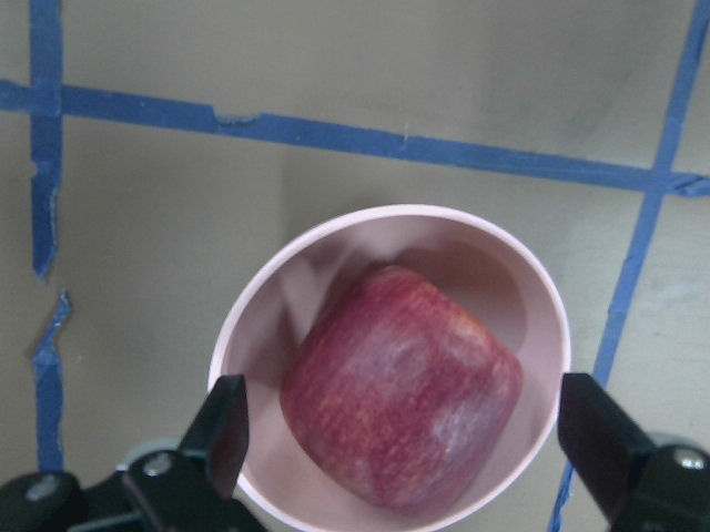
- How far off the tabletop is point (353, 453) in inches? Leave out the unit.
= 2.4
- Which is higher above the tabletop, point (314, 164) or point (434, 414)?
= point (434, 414)
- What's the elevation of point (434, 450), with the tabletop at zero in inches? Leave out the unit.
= 2.4
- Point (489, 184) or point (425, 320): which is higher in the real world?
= point (425, 320)
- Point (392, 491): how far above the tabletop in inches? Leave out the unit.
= 2.4
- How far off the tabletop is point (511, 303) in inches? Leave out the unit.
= 1.4
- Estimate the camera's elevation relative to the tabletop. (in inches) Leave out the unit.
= 7.8
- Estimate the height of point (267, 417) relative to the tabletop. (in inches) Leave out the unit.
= 0.7
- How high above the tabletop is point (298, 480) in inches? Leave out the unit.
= 1.6
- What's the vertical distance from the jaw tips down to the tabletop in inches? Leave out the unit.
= 2.4
